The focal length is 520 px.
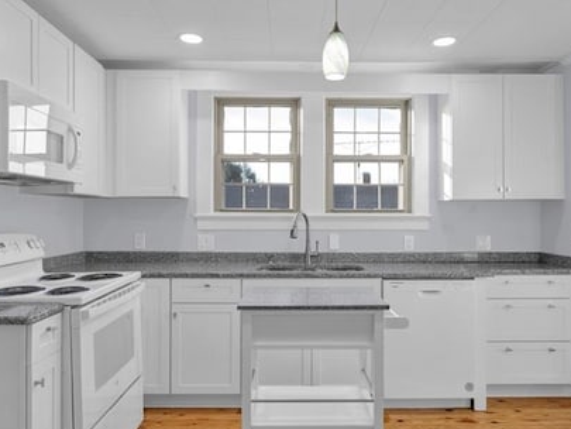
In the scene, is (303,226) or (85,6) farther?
(303,226)

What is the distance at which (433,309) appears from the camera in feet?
11.0

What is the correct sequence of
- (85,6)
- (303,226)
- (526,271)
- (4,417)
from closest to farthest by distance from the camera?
(4,417) → (85,6) → (526,271) → (303,226)

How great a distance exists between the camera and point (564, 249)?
3.63 m

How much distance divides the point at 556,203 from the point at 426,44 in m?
1.57

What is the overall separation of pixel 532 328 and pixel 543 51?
6.29 feet

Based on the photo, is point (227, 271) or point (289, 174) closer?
point (227, 271)

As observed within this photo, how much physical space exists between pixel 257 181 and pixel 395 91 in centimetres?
130

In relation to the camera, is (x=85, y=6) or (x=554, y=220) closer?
(x=85, y=6)

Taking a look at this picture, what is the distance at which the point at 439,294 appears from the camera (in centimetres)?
336

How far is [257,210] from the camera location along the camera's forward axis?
13.6 ft

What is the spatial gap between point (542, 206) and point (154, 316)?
3.04 metres

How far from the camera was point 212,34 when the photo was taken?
328 cm

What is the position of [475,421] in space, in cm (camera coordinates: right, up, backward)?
(121, -131, -318)

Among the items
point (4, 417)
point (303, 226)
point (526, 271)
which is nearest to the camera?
point (4, 417)

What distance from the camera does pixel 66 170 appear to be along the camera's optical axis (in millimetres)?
2855

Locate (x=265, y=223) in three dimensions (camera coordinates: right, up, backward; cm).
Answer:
(-15, -7, -406)

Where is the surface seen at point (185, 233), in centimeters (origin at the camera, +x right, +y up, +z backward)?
(-78, -15, -410)

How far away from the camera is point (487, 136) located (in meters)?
3.73

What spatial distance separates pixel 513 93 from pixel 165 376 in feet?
10.4

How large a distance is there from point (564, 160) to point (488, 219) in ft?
2.32

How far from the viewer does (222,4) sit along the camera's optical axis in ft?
9.24

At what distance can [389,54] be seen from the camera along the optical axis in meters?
3.58
